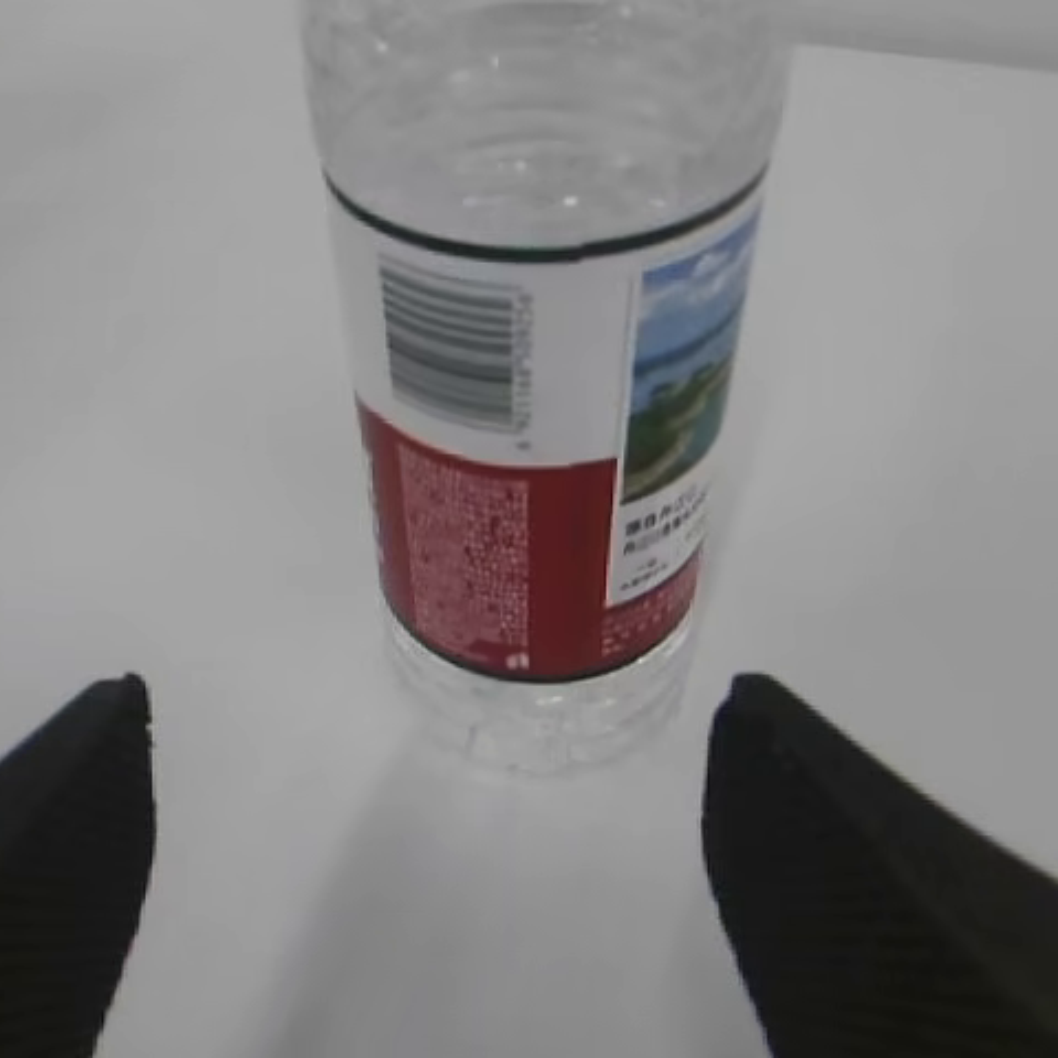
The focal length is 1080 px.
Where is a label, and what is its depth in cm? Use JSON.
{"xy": [543, 386], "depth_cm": 15.3}
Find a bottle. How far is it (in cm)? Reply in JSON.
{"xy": [547, 164], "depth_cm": 13.5}
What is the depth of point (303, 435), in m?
0.310
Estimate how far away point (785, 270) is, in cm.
35.8
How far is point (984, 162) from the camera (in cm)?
40.2
